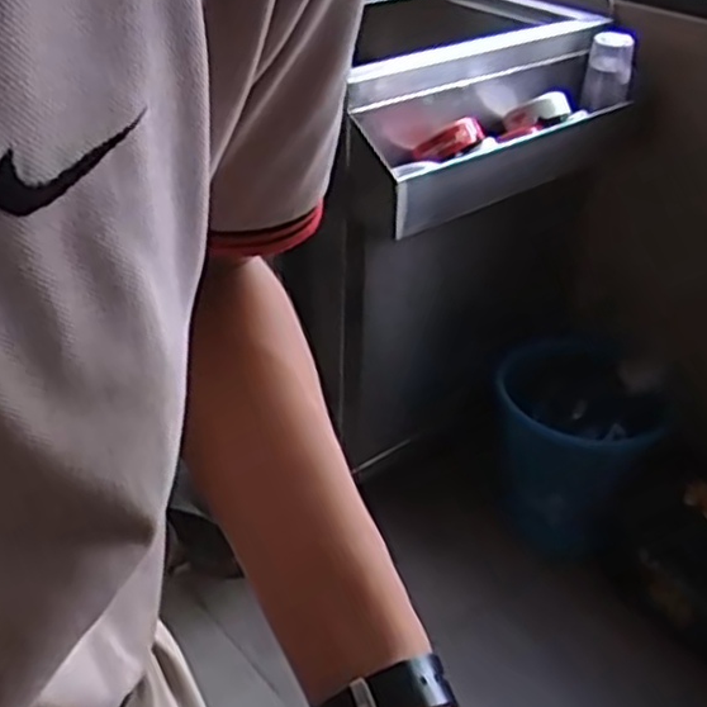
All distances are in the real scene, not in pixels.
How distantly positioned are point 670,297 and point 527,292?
0.286 metres

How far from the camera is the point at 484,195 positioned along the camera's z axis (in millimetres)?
1184

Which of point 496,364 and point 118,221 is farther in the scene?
point 496,364

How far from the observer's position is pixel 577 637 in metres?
1.548

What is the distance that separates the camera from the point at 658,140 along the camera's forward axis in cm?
150.6

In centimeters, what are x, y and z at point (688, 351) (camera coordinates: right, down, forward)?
(63.0, -0.8, 160.4)

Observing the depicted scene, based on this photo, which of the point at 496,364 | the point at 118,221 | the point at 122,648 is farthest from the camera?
the point at 496,364

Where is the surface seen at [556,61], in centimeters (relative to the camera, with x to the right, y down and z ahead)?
(33.0, -47.6, 135.1)

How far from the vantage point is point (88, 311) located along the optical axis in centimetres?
21.2

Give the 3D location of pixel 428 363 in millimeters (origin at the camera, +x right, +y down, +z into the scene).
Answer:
(164, 14, 1856)

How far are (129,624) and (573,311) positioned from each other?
150.7cm

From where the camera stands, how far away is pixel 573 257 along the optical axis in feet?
5.577

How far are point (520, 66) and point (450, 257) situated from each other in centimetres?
53.5

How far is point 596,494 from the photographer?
1.579m

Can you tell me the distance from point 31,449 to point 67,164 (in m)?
0.072

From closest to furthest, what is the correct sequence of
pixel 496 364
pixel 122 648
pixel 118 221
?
pixel 118 221 → pixel 122 648 → pixel 496 364

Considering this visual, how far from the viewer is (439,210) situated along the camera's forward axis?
3.766 feet

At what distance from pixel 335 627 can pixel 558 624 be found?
1.352 metres

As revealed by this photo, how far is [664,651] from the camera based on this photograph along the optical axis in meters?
1.454

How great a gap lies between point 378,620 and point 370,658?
0.014 m

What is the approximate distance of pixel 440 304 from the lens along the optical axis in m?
1.849
